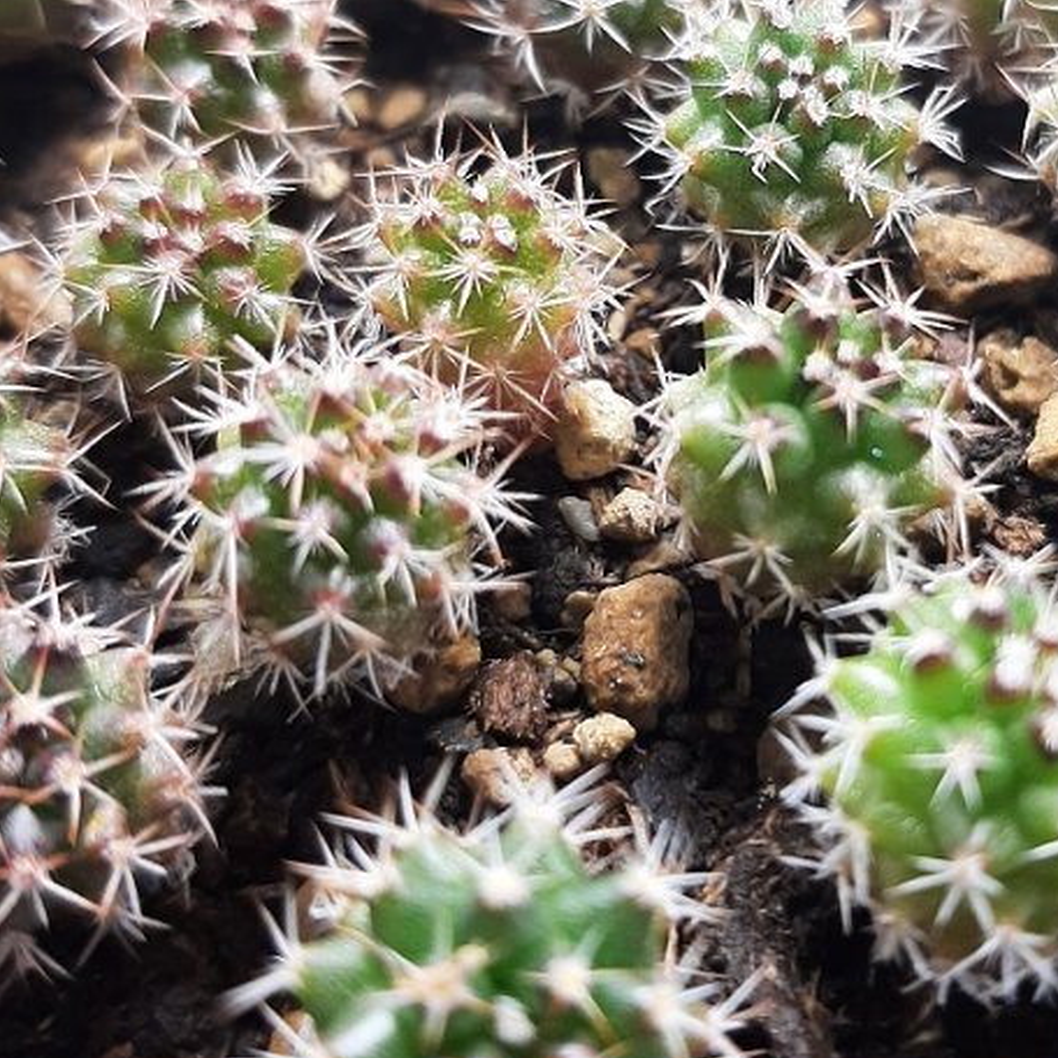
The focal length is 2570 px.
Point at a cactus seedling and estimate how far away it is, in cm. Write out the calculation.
Location: (991, 776)
Edges: (982, 576), (1005, 998)
Apparent span = √((1005 - 982)² + (998 - 576)²) = 423 px
Actual span ≈ 1.3 cm
Depth = focal length × actual span / apparent span = 2570 × 1.3 / 423 = 7.9 cm
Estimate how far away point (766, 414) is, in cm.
8.5
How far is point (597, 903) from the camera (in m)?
0.08
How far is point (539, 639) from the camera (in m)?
0.10
